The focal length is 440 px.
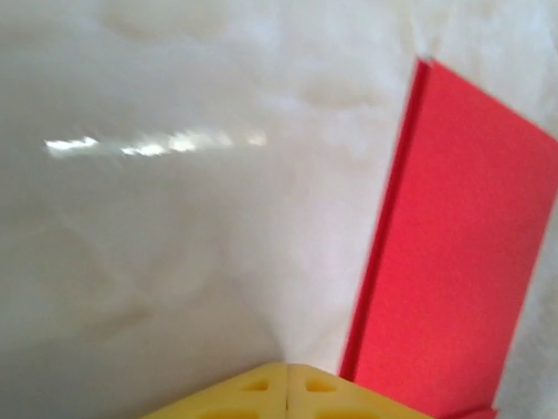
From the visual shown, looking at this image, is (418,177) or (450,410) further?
(450,410)

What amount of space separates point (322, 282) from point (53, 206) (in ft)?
0.188

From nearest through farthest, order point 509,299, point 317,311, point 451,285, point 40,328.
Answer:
point 40,328 < point 317,311 < point 451,285 < point 509,299

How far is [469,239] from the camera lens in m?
0.129

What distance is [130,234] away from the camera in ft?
0.226

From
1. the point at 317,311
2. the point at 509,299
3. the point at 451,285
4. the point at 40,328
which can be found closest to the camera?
the point at 40,328

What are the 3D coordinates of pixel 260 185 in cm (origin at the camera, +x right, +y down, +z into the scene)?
(-0.3, -0.4, 8.2)

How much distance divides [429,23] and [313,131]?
0.139ft

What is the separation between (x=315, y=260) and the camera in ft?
0.310

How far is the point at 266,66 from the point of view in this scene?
0.256ft

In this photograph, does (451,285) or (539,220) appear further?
(539,220)

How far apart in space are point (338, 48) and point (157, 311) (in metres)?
0.061

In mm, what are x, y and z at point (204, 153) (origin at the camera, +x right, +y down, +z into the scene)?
(-12, -9, 74)

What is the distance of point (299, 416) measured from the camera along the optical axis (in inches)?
2.64

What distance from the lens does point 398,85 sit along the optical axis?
100 millimetres

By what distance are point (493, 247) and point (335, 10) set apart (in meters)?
0.096

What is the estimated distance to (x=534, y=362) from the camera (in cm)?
19.1

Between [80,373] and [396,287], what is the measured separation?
0.076 metres

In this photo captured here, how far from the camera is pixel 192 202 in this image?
0.074m

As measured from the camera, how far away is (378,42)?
93 mm

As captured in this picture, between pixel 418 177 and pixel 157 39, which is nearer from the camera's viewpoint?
pixel 157 39

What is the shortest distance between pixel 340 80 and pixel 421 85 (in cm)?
2.7

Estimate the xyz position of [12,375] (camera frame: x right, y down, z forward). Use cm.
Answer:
(-3.9, 2.4, 6.2)
